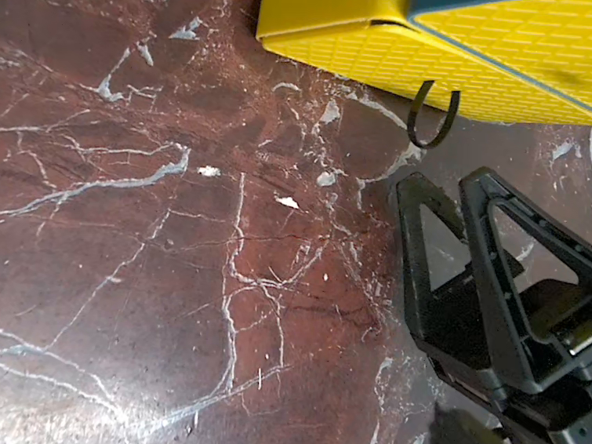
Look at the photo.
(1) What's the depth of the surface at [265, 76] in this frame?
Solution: The surface at [265, 76] is at a depth of 24.0 cm.
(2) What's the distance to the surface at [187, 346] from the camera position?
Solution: The surface at [187, 346] lies at roughly 23.3 cm from the camera.
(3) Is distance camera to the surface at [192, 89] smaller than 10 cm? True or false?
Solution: False.
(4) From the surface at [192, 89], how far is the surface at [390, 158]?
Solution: The direct distance between the surface at [192, 89] and the surface at [390, 158] works out to 13.9 cm.
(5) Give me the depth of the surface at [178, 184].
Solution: The surface at [178, 184] has a depth from the camera of 21.6 cm.
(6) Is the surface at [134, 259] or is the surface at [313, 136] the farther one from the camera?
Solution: From the camera's viewpoint, the farther of the surface at [134, 259] and the surface at [313, 136] is the surface at [313, 136].
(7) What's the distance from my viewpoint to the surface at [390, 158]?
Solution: Seen from the camera, the surface at [390, 158] lies at a depth of 31.4 cm.
